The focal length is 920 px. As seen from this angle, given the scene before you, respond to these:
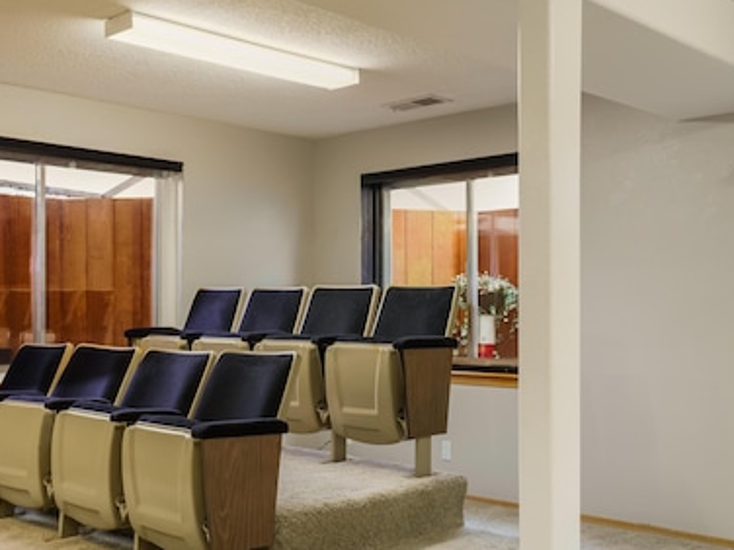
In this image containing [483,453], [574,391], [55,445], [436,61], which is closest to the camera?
[574,391]

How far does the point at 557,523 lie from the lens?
284 cm

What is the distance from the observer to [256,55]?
4.70m

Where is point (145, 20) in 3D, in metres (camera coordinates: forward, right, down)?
(4.23, -0.97, -1.12)

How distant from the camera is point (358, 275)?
6.81 m

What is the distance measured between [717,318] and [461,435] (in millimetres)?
1896

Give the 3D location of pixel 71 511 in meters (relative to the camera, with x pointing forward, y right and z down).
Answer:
(3.93, -1.23, 0.99)

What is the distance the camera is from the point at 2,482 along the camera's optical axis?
434 centimetres

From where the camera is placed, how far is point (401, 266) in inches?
265

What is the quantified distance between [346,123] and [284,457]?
103 inches

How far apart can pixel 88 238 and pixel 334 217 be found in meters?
1.81

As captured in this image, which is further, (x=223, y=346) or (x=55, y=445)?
(x=223, y=346)

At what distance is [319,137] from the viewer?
7099mm

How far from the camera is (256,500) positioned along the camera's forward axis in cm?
330

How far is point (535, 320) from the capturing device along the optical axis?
2883mm

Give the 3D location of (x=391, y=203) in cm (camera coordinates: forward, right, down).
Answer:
(682, 19, -52)

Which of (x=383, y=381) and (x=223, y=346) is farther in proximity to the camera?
(x=223, y=346)

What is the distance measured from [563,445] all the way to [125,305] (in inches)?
161

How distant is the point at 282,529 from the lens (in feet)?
11.5

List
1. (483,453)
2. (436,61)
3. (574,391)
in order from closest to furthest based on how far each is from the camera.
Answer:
(574,391)
(436,61)
(483,453)

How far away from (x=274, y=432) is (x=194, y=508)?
0.37m

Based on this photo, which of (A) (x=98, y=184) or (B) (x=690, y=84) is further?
(A) (x=98, y=184)

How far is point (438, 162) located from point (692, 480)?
2709 mm
